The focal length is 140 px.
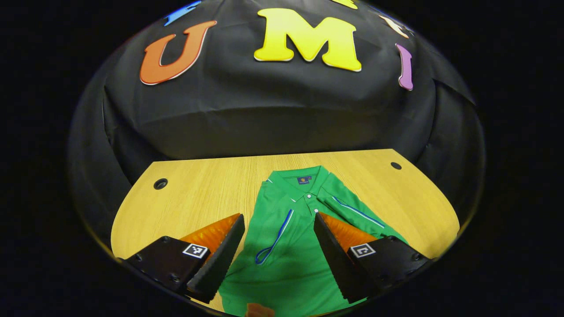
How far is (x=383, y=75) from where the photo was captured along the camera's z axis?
31.9 cm

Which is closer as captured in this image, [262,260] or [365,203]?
[262,260]

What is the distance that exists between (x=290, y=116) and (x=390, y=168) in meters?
0.404

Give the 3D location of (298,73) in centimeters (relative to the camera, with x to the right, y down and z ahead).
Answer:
(4.9, -28.0, 32.6)

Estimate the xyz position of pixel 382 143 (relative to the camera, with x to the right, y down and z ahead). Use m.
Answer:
(0.445, -0.086, 0.501)

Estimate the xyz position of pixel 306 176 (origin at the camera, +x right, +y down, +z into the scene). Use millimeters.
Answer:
(68, 48, 371)

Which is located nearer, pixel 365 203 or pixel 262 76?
pixel 365 203

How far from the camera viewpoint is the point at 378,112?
0.410 meters

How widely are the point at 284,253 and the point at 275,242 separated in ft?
0.092

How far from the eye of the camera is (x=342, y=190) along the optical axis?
1.018 ft

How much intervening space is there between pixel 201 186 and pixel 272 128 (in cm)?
27.7

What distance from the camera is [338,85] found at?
34.9 cm

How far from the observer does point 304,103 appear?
0.376 metres

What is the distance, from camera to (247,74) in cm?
31.6

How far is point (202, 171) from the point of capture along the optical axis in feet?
1.225

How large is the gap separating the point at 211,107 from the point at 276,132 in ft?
0.721

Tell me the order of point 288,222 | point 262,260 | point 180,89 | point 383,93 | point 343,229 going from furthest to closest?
point 383,93, point 180,89, point 288,222, point 262,260, point 343,229

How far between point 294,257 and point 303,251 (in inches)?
0.84

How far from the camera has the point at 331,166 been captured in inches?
16.21

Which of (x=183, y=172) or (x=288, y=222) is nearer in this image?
(x=288, y=222)

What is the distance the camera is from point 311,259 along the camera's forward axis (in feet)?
0.578

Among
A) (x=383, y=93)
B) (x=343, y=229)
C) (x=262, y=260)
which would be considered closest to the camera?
(x=343, y=229)

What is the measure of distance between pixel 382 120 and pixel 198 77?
0.672 m
